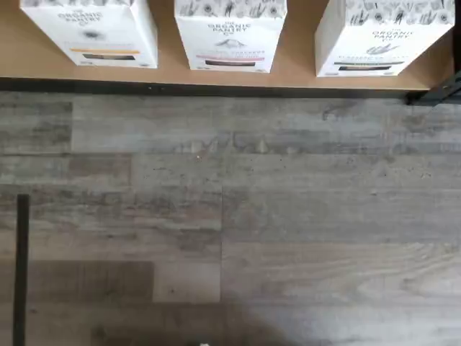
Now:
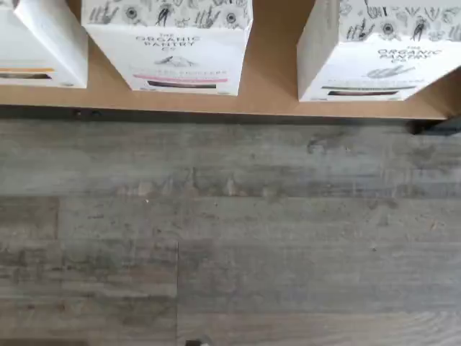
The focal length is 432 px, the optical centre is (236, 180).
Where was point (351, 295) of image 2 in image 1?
[357, 229]
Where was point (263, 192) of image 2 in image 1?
[288, 150]
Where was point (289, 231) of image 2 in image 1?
[308, 180]
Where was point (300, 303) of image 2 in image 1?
[317, 236]
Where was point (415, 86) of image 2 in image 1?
[403, 61]
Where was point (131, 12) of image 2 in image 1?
[207, 8]
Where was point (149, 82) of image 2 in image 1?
[206, 61]
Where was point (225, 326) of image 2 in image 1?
[259, 252]
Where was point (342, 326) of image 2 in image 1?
[350, 253]
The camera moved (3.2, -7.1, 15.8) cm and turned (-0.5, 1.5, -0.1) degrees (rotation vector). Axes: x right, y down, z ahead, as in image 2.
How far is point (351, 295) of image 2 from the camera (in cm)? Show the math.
Match in image 1: (357, 229)
Lens distortion: small
Without the rotation = (357, 229) rotated by (0.5, -1.5, 0.1) degrees = (345, 225)
Parallax in y = 225 − 295 = -70 px
Pixels from centre = 225 − 180 = 45 px
Depth = (focal length × move down − pixels from centre × move ahead) ÷ parallax = (432 × (-7.1) − 45 × 15.8) ÷ (-70) = (-3067.2 − 711) ÷ (-70) = -3778.2 ÷ (-70) = 54.0 cm
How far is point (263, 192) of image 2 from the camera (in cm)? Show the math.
Match in image 1: (288, 150)
Lens distortion: small
Without the rotation = (288, 150) rotated by (0.5, -1.5, 0.1) degrees = (277, 146)
Parallax in y = 146 − 192 = -46 px
Pixels from centre = 146 − 180 = -34 px
Depth = (focal length × move down − pixels from centre × move ahead) ÷ parallax = (432 × (-7.1) − (-34) × 15.8) ÷ (-46) = (-3067.2 − (-537.2)) ÷ (-46) = -2530 ÷ (-46) = 55.0 cm
